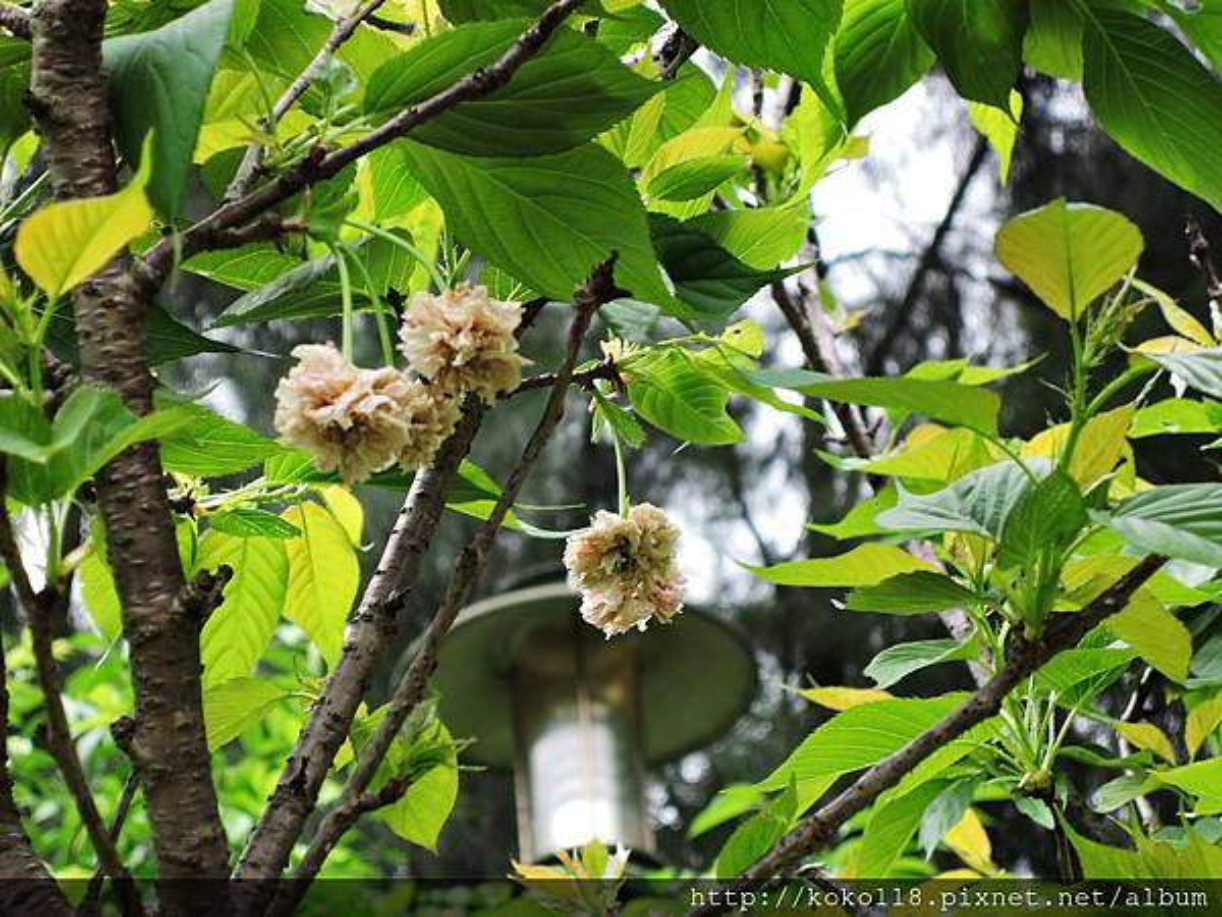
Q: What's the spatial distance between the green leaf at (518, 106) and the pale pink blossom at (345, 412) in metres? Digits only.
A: 0.135
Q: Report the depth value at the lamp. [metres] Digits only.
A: 3.001
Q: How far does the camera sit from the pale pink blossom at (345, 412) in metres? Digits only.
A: 0.917
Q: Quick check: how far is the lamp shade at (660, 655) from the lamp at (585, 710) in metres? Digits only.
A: 0.176
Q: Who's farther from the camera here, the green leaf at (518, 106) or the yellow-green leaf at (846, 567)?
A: yellow-green leaf
